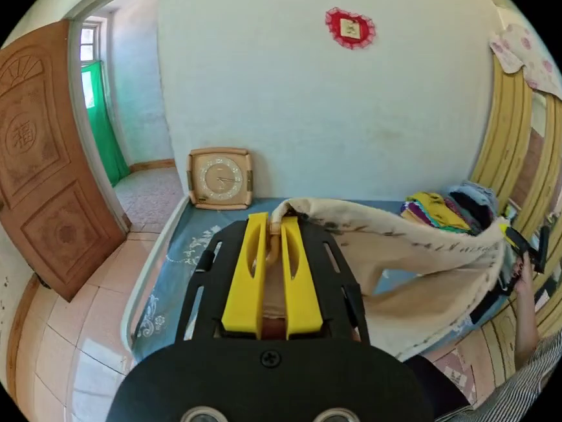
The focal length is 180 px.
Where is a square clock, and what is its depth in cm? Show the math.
Position in the image: (220, 178)
Opposite edges: (219, 147), (219, 209)
Size in pixels = 209 − 147 = 62 px
Real size ≈ 36.6 cm
Depth = focal length × real size / size in pixels = 180 × 36.6 / 62 = 106.3 cm
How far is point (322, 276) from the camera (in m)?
0.080
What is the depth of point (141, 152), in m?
2.648
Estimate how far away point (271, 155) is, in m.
1.015
